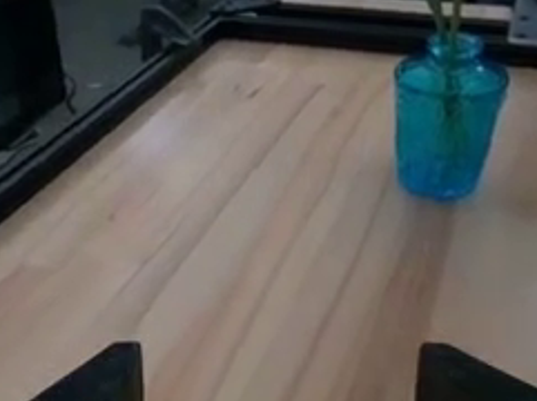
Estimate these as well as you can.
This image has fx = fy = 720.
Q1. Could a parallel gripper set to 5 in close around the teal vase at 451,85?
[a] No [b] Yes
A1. [b]

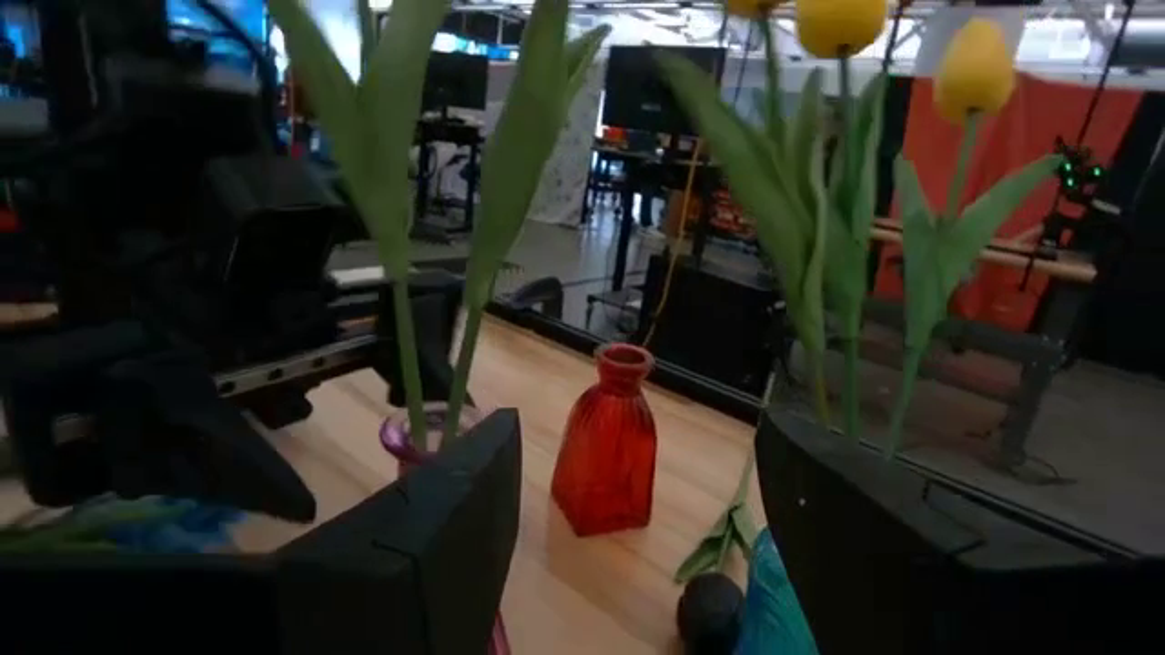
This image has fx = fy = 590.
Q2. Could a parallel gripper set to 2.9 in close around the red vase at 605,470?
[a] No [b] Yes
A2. [b]

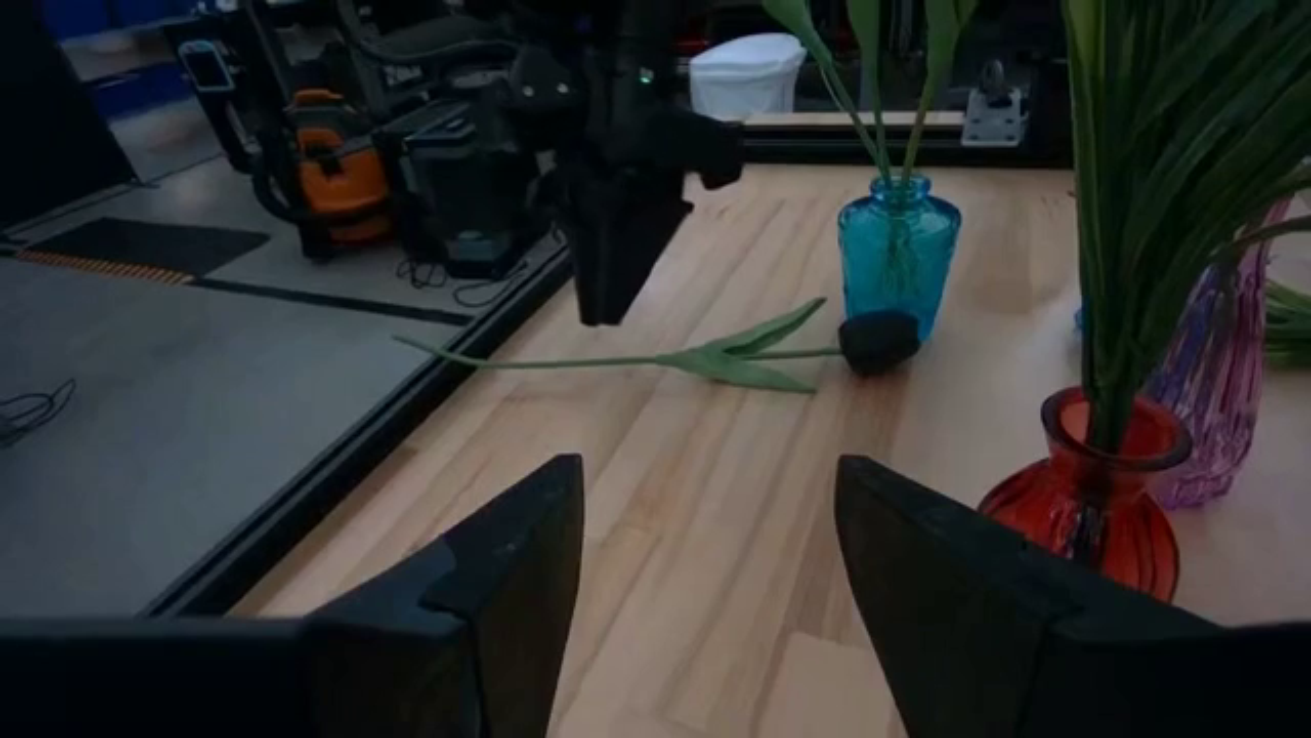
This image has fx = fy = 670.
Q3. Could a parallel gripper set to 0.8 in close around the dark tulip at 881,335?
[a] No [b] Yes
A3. [a]

